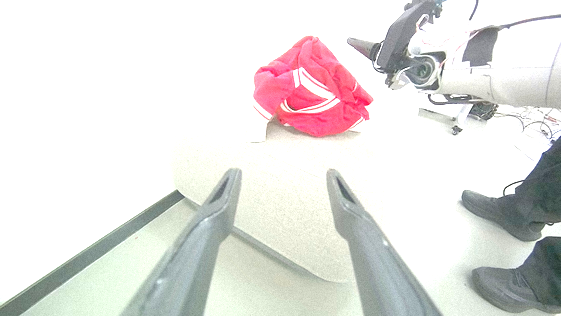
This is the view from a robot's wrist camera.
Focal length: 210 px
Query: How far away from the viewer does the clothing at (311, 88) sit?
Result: Roughly 15.7 inches
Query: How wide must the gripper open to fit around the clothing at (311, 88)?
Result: Roughly 7.8 inches
